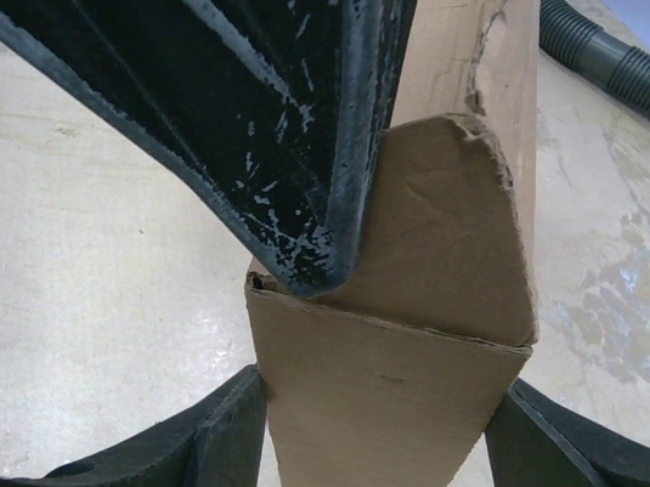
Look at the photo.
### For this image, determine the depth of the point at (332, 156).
I'd say 7.1 centimeters.

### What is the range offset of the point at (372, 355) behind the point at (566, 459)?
About 3.8 centimeters.

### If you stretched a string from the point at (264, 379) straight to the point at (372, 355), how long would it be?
Around 3.6 centimeters, point to point.

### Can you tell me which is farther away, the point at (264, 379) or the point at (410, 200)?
The point at (264, 379) lies farther out.

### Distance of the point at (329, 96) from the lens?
It's 6.5 centimeters away.

